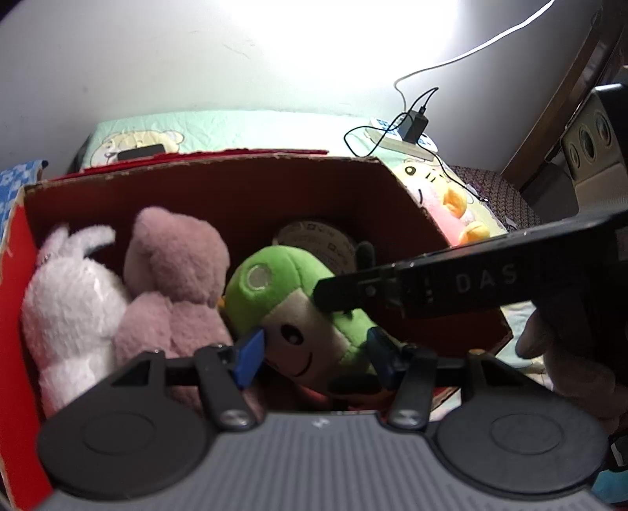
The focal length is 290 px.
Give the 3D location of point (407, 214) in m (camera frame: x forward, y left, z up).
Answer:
(0.236, -0.070, 0.039)

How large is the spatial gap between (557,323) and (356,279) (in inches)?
3.98

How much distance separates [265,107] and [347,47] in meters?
0.22

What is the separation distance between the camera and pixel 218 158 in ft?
0.59

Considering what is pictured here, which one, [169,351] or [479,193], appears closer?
[169,351]

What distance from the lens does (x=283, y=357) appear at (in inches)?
6.17

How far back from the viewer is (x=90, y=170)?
13.8 cm

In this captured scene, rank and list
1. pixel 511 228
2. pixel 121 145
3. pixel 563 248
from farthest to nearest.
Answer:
pixel 511 228 > pixel 121 145 > pixel 563 248

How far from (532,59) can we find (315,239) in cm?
122.1

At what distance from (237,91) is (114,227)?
1.477 ft

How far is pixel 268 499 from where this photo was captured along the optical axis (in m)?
0.04

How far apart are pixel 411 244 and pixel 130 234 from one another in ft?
0.74

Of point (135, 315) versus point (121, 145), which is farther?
point (121, 145)

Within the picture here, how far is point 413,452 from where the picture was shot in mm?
49

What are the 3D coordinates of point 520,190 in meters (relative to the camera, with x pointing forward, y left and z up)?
(1.518, -1.251, 0.452)

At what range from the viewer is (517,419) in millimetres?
53

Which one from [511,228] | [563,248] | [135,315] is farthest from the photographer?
[511,228]

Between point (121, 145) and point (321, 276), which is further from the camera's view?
point (121, 145)

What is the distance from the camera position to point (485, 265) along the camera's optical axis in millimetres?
77

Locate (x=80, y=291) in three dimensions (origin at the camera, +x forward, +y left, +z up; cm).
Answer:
(10.5, 11.9, -1.5)

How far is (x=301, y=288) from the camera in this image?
0.517ft

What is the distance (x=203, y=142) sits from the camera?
416mm

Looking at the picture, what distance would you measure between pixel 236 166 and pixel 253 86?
16.82 inches
